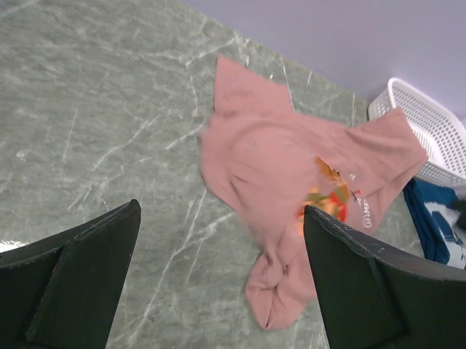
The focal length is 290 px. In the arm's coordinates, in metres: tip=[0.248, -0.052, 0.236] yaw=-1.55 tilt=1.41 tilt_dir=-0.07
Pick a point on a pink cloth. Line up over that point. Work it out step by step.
Pink cloth: at (261, 147)
Where the gripper would land: (129, 275)
Gap right in the picture ≈ 0.181 m
Gap up in the picture ≈ 0.234 m
Picture right, in the arm's axes = (cos(yaw), sin(yaw)) = (cos(-1.55), sin(-1.55)) = (0.021, -1.000)
Picture up, in the arm's axes = (-sin(yaw), cos(yaw)) = (1.000, 0.021)
Move = gap right * picture right + gap up * picture up = 0.181 * (0.021, -1.000) + 0.234 * (1.000, 0.021) = (0.238, -0.176) m
New position = tip + move = (0.248, -0.052) + (0.238, -0.176) = (0.486, -0.228) m
Distance to move = sqrt(0.238^2 + (-0.176)^2) = 0.296 m
Already lined up (within 0.02 m)? 0.296 >= 0.02, so no
